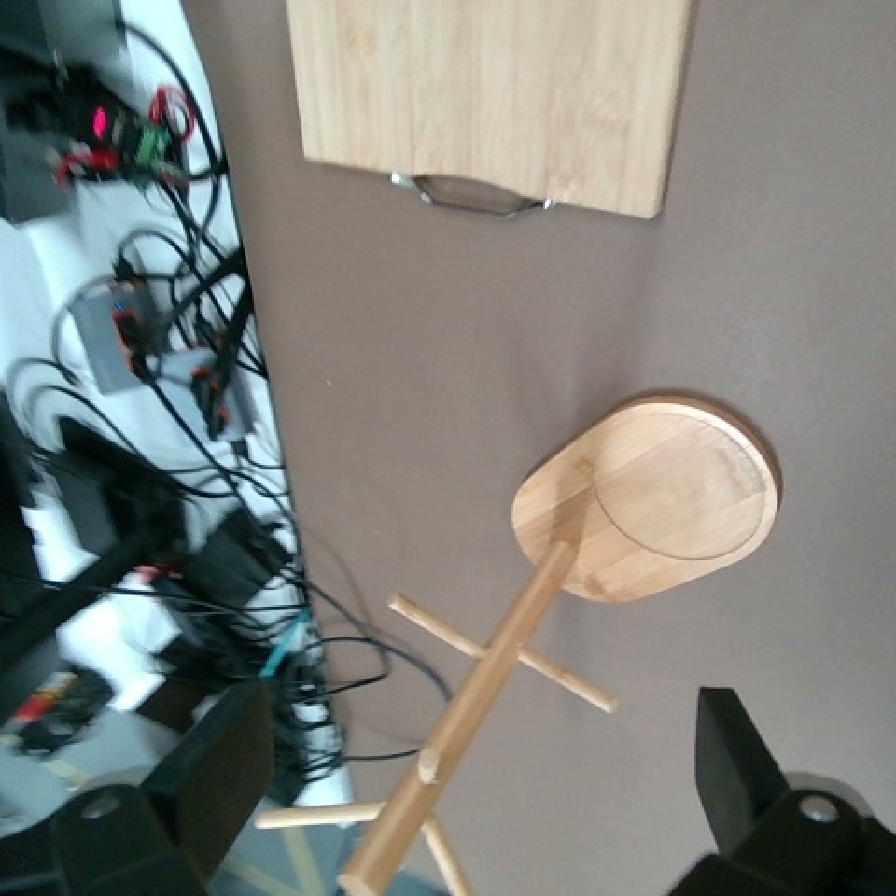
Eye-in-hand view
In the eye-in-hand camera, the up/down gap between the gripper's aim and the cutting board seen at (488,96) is 0.243 m up.
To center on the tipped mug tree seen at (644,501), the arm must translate right.
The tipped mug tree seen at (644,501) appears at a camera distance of 0.516 m.
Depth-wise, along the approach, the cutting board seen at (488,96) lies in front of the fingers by 0.263 m.
